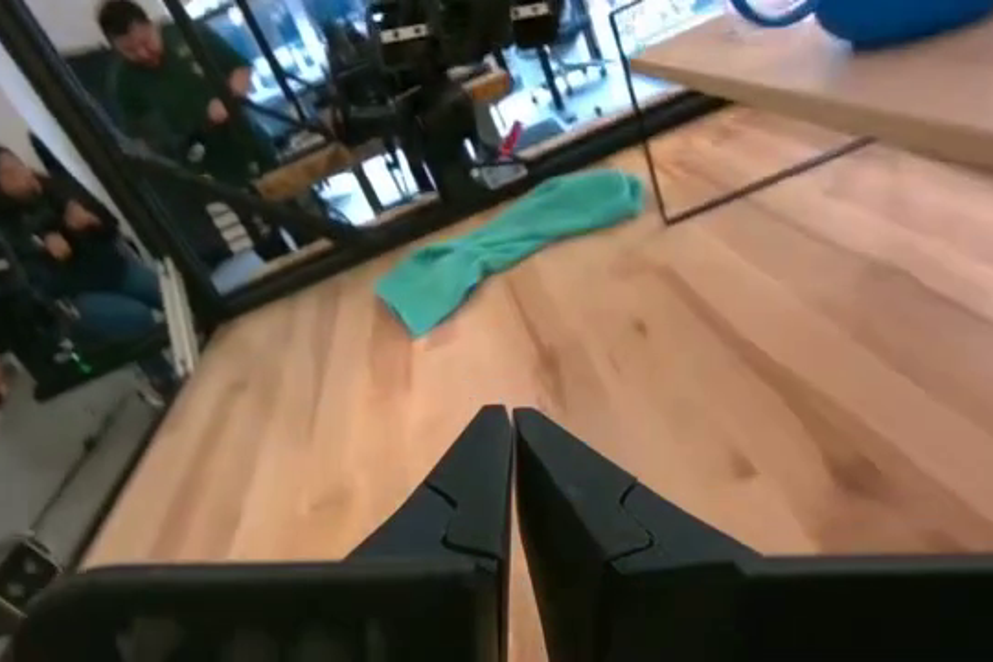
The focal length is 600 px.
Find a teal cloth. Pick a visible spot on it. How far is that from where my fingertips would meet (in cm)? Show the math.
Where the fingertips would meet: pixel (524, 431), depth ≈ 10.9 cm
Teal cloth: pixel (576, 203), depth ≈ 58.5 cm
Forward = object depth - fingertip depth = 58.5 - 10.9 = 47.6 cm
Right of the fingertips ≈ 9.7 cm
Down from the fingertips ≈ -14.1 cm
Total distance = √(forward² + right² + down²) = √(47.6² + 9.7² + (-14.1)²) = 50.6 cm
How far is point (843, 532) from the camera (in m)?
0.243
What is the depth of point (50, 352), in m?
0.791
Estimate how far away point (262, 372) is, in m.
0.607
